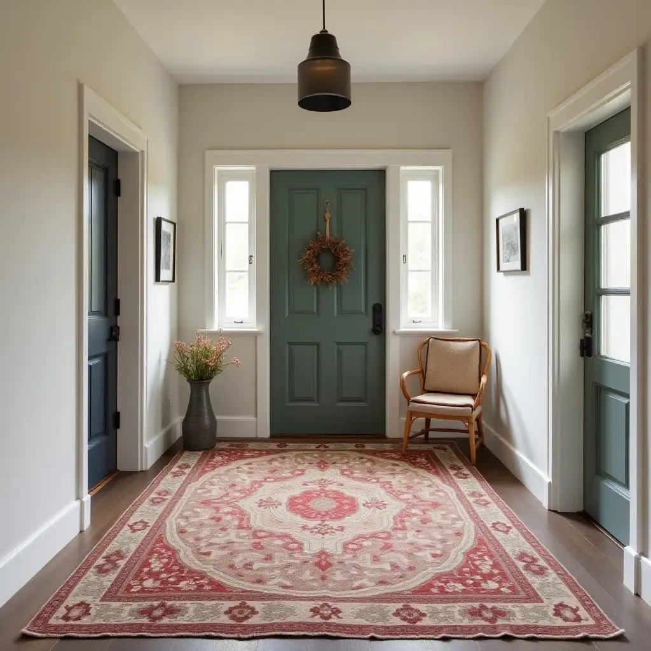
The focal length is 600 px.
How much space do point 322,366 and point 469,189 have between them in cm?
193

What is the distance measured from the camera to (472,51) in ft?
14.2

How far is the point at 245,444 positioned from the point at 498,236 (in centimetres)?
253

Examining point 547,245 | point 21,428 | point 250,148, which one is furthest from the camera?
point 250,148

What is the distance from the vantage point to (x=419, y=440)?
489 cm

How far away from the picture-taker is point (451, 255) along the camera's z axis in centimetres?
496

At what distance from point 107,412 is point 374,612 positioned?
2.37 meters

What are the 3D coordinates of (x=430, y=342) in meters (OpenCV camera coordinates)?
(0.84, 0.14, 4.81)

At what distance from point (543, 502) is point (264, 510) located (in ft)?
5.28

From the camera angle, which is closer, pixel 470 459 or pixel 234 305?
pixel 470 459

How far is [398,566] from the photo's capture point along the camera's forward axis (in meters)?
2.64

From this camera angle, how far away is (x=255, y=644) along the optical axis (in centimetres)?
206

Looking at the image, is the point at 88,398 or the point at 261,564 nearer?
the point at 261,564

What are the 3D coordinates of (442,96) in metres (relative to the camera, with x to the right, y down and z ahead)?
(0.96, -1.89, 4.95)

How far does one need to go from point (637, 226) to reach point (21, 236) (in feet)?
8.36

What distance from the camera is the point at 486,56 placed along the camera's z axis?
4.42 m

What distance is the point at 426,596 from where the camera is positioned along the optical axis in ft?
7.79

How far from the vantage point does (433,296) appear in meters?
5.07

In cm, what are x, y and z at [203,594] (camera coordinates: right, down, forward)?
(-48, 107, 238)

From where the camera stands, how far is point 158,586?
8.01 ft

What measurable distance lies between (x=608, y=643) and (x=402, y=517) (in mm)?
1292

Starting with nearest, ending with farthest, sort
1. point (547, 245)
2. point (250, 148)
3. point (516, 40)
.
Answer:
1. point (547, 245)
2. point (516, 40)
3. point (250, 148)
